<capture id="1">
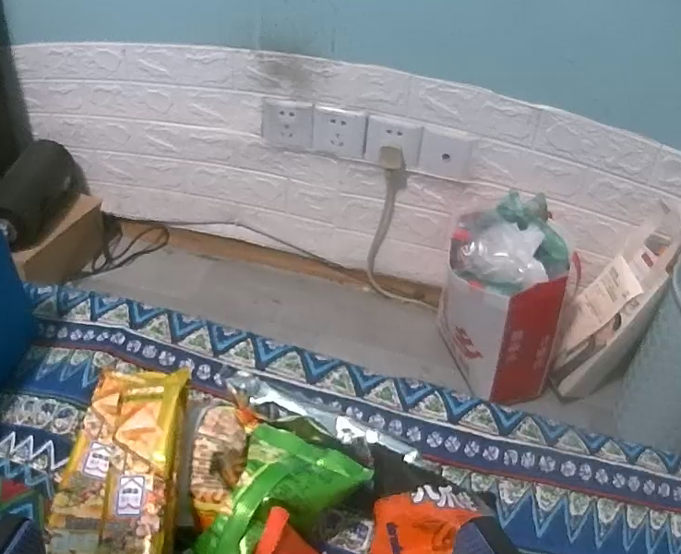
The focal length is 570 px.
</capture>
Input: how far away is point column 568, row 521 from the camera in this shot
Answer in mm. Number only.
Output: 345
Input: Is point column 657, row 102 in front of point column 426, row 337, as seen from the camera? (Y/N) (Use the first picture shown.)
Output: Y.
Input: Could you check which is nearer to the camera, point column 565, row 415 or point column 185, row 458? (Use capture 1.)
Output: point column 185, row 458
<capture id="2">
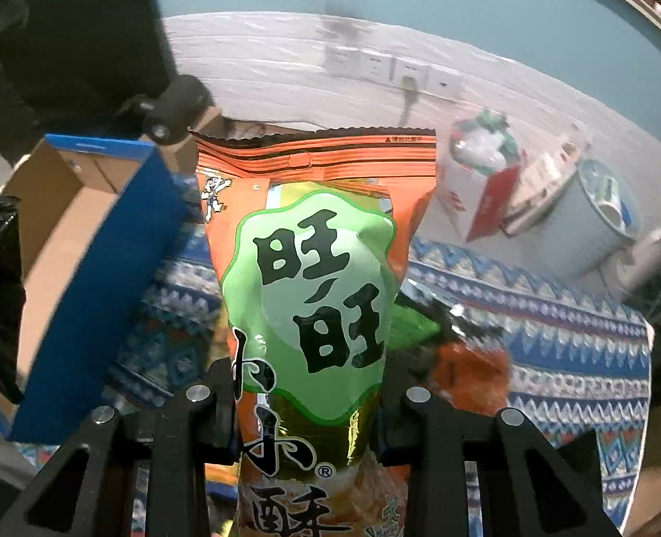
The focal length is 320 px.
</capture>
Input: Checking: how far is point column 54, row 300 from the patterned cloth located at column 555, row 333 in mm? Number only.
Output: 597
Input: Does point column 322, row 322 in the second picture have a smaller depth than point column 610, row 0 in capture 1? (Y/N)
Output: Y.
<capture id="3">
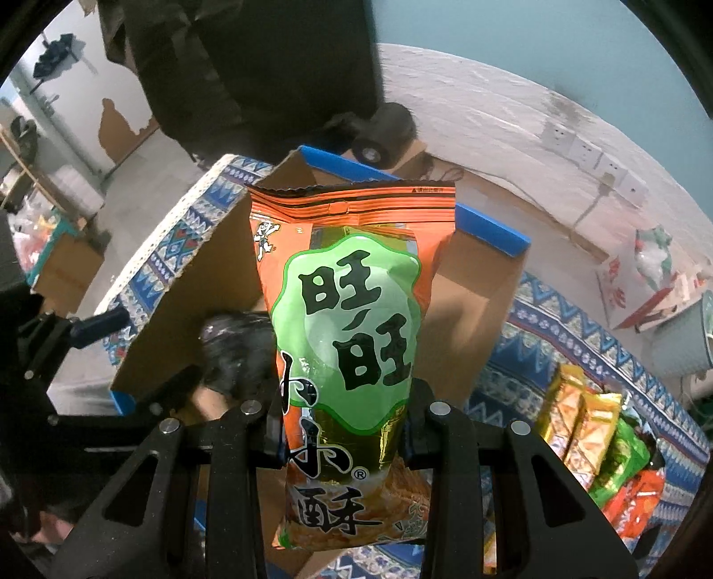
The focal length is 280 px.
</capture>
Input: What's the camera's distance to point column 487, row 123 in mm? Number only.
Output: 586
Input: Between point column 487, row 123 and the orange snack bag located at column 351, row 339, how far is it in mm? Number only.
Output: 797
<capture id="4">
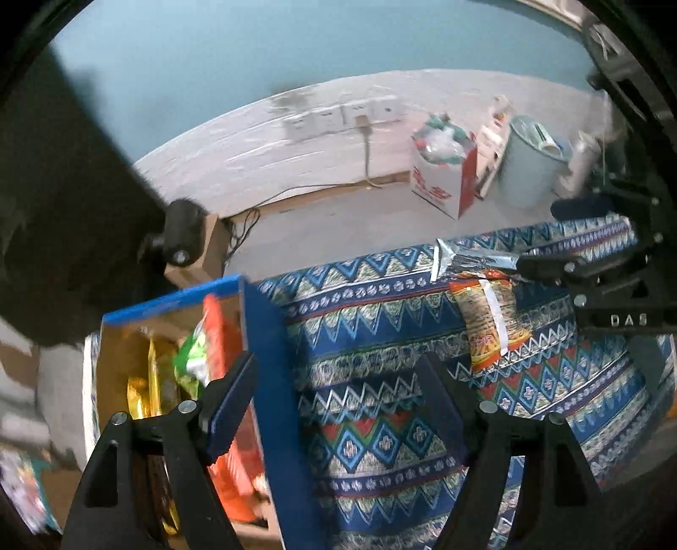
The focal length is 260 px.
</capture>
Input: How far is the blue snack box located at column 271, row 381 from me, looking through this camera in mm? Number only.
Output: 208
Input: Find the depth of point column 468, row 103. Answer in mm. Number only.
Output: 580
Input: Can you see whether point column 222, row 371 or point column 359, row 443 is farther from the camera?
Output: point column 359, row 443
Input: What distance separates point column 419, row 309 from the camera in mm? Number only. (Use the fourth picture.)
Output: 281
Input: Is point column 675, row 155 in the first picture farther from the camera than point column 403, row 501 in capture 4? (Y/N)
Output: Y.
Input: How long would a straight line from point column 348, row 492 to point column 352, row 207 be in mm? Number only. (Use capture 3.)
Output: 96
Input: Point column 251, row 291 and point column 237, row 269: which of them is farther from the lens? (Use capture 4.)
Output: point column 237, row 269
